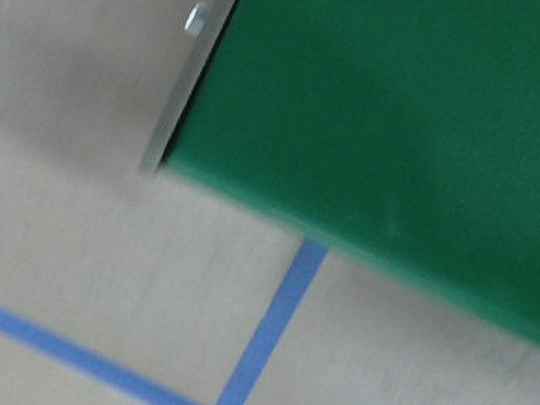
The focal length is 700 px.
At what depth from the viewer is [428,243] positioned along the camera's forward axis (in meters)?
0.220

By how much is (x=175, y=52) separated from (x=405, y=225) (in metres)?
0.104

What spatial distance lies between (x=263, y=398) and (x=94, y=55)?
0.149 meters

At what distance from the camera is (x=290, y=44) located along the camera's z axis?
20.9 centimetres

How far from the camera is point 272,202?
21.9 centimetres

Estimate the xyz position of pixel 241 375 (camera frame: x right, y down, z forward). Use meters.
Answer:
(-0.011, 0.069, 0.283)

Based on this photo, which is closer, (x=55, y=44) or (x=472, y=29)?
(x=472, y=29)

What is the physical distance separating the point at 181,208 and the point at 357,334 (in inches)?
3.31

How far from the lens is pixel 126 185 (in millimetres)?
265

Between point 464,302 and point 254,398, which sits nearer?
point 464,302

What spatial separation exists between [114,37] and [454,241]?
138 millimetres

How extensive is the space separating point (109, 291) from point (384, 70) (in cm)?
13.8

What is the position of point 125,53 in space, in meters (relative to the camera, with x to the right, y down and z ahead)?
(-0.053, -0.055, 0.254)

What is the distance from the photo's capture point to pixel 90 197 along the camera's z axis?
26.6 cm

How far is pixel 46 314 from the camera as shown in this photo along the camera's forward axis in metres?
0.276

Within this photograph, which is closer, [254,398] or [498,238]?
[498,238]

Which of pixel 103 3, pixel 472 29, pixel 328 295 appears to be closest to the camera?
pixel 472 29

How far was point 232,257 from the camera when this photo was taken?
0.271 metres

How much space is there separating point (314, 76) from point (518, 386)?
155mm

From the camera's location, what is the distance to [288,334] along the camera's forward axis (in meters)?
0.278

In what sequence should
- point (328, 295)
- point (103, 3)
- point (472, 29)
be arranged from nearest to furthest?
point (472, 29) → point (103, 3) → point (328, 295)

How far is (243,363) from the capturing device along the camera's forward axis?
28.2 cm

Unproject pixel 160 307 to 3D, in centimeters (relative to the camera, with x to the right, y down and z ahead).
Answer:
(-4.3, 4.1, 27.6)
